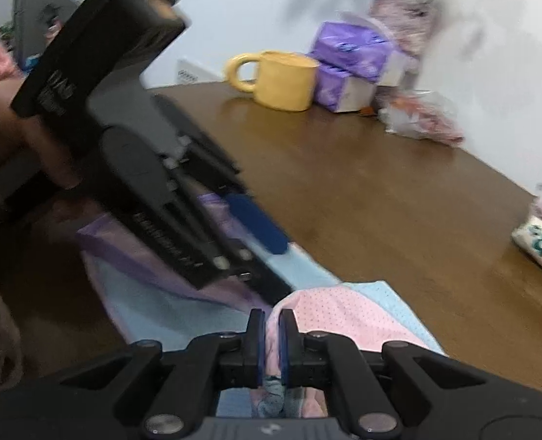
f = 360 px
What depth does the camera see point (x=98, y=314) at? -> Roughly 195 mm.
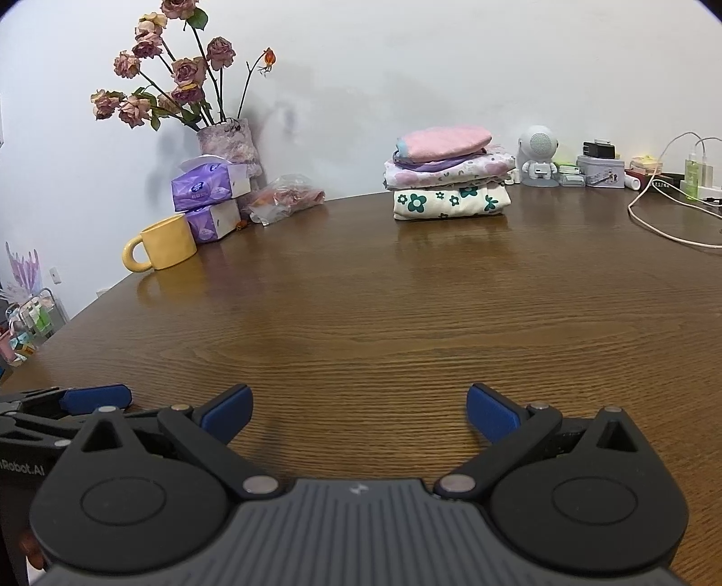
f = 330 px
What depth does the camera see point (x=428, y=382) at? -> Roughly 188 mm.
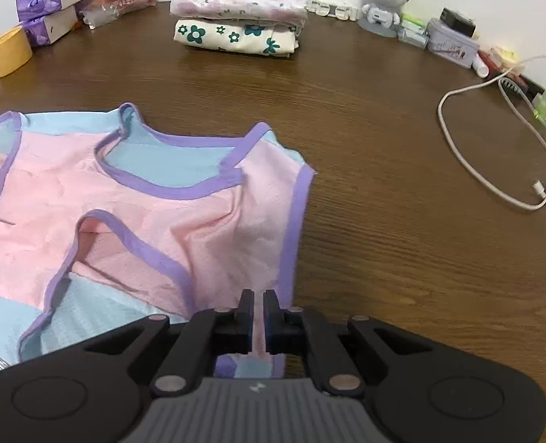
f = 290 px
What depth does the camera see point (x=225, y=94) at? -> Roughly 306 mm.
